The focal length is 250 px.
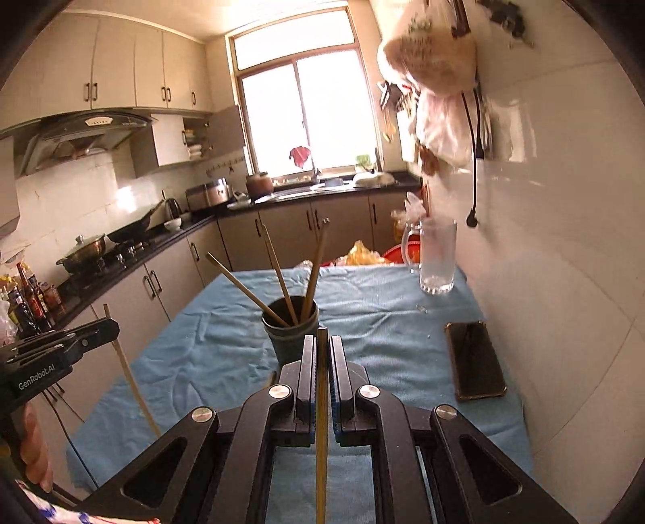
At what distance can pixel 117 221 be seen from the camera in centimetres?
132.0

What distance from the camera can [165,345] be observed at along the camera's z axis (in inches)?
18.52

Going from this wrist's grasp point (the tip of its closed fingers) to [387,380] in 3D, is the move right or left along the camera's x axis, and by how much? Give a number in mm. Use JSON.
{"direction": "right", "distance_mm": 100}

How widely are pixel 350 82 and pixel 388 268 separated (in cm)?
191.1

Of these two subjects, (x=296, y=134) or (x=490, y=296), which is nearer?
(x=490, y=296)

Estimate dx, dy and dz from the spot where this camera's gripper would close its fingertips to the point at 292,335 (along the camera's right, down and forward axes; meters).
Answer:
(-0.035, 0.040, 0.197)

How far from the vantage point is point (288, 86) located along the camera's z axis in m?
1.706

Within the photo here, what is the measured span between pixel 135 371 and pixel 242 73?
2.505 m

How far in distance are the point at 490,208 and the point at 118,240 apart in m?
1.806

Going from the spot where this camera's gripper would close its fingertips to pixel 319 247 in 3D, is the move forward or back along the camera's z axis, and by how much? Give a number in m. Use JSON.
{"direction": "forward", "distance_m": 0.230}

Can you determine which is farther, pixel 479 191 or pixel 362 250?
pixel 362 250

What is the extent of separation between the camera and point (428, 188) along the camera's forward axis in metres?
1.185

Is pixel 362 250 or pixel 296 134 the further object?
pixel 296 134

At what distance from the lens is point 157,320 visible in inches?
44.54

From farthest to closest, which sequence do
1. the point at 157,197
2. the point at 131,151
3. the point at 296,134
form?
the point at 296,134, the point at 157,197, the point at 131,151

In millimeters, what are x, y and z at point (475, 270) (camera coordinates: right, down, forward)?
(502, -27, 678)

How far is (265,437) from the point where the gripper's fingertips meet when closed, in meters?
0.073

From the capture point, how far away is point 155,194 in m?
1.667

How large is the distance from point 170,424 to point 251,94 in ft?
8.187

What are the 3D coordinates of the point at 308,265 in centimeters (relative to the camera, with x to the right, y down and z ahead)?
(-4.1, -5.9, 110.0)

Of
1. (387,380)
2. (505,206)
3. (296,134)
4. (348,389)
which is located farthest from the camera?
(296,134)

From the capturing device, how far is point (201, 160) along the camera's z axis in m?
1.974

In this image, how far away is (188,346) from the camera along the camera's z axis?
0.462 metres

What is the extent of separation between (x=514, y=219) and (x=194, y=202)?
6.272ft

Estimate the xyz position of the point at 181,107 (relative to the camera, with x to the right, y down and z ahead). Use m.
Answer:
(-1.077, -1.353, 1.377)

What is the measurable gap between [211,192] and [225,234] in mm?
337

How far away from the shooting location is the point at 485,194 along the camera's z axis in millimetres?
537
